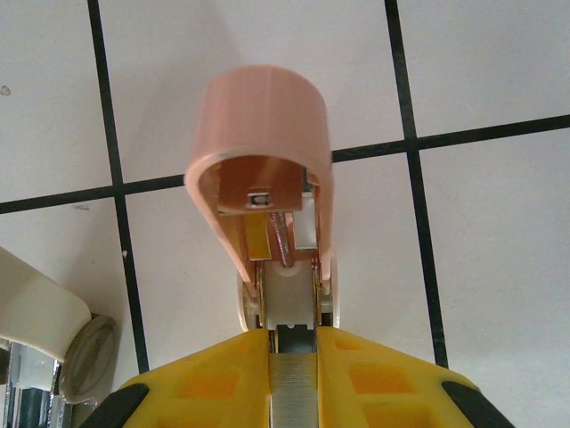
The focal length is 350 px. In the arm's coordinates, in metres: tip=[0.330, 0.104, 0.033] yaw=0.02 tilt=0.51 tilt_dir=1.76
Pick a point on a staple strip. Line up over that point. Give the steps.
Staple strip: pixel (294, 392)
Going straight down, the gripper lands at: (292, 347)
Gap right in the image ≈ 0.000 m
Gap up in the image ≈ -0.012 m
Image right, in the arm's axes = (cos(yaw), sin(yaw)) = (cos(0.02), sin(0.02)) = (1.000, 0.020)
Image up, in the arm's axes = (-sin(yaw), cos(yaw)) = (-0.020, 1.000)
Move = gap right · image right + gap up · image up = 0.000 · (1.000, 0.020) + (-0.012) · (-0.020, 1.000) = (0.000, -0.012) m
Goal = tip + move = (0.330, 0.104) + (0.000, -0.012) = (0.330, 0.092) m
Length of the move = √(0.000² + (-0.012)²) = 0.012 m
Lined up to begin with (within 0.02 m)? 0.012 < 0.02, so yes
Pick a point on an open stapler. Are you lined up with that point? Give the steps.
Open stapler: pixel (264, 143)
Going straight down, the gripper lands at: (292, 347)
Gap right in the image ≈ 0.001 m
Gap up in the image ≈ 0.043 m
Image right, in the arm's axes = (cos(yaw), sin(yaw)) = (cos(0.02), sin(0.02)) = (1.000, 0.020)
Image up, in the arm's axes = (-sin(yaw), cos(yaw)) = (-0.020, 1.000)
Move = gap right · image right + gap up · image up = 0.001 · (1.000, 0.020) + 0.043 · (-0.020, 1.000) = (0.000, 0.043) m
Goal = tip + move = (0.330, 0.104) + (0.000, 0.043) = (0.330, 0.147) m
Length of the move = √(0.000² + 0.043²) = 0.043 m
Lined up (within 0.02 m)? 0.043 ≥ 0.02, so no
